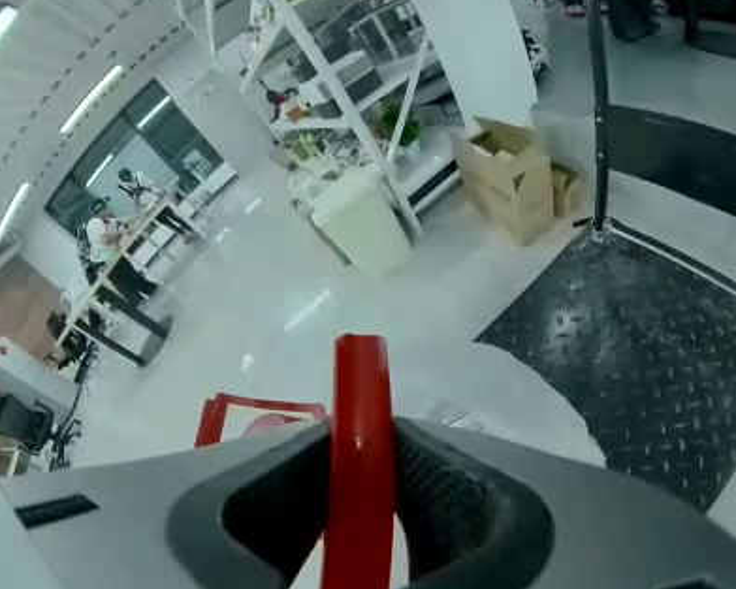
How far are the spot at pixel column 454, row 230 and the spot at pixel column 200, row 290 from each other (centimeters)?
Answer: 230.7
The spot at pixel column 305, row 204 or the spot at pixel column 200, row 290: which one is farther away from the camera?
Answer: spot at pixel column 200, row 290
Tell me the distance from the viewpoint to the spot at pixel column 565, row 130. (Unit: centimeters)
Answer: 82.6
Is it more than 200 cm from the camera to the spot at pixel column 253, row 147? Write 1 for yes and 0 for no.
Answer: 1
